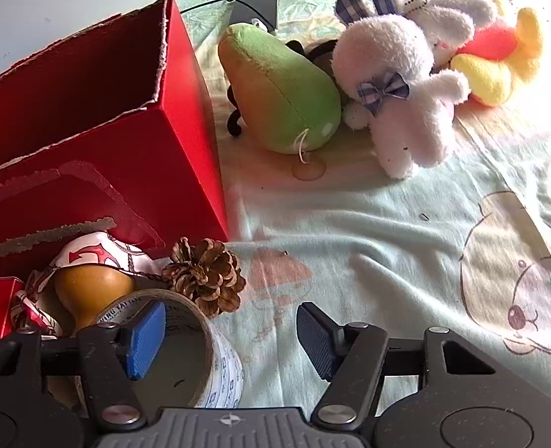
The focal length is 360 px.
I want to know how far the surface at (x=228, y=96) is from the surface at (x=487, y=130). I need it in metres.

around 0.264 m

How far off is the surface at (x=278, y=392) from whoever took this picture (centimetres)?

around 21.0 cm

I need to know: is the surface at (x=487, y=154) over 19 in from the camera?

no

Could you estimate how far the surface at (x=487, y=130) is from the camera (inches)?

around 12.0 in

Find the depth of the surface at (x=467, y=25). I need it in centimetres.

around 22.8 cm

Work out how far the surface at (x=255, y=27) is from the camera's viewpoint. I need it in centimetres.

around 30.1 cm

